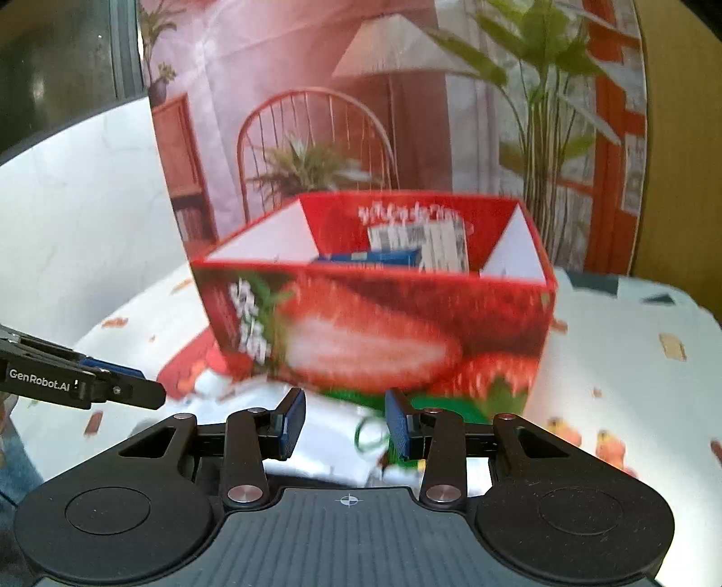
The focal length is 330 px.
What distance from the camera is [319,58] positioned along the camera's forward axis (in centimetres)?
54.9

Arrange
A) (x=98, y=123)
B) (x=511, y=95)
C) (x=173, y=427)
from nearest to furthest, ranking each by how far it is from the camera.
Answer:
(x=173, y=427)
(x=511, y=95)
(x=98, y=123)

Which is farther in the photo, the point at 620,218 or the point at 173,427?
the point at 620,218

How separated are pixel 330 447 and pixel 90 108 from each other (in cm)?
149.2

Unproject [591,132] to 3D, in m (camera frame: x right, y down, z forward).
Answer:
(0.440, -0.328, 0.413)

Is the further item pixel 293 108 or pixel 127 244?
pixel 127 244

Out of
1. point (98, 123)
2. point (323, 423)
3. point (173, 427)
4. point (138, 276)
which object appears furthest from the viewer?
point (138, 276)

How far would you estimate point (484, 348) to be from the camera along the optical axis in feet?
0.75

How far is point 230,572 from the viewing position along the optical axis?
0.04m

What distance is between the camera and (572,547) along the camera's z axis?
3.5cm

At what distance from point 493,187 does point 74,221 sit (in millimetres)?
1323

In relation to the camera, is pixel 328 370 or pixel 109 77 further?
pixel 109 77

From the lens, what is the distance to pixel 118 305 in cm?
112.6

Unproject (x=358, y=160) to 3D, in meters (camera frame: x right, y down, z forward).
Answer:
(0.031, -0.325, 0.652)

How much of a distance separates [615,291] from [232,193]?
2.931 feet

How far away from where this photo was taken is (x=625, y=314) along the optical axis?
1.127ft

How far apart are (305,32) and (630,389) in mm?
813

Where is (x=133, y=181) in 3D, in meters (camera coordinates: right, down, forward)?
(-0.776, -0.494, 0.996)

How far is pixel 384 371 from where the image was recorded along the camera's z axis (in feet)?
0.90

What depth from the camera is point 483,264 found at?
0.41 m

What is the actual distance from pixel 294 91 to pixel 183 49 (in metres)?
0.41

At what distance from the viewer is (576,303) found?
38.1cm

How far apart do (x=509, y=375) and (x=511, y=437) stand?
0.583 feet
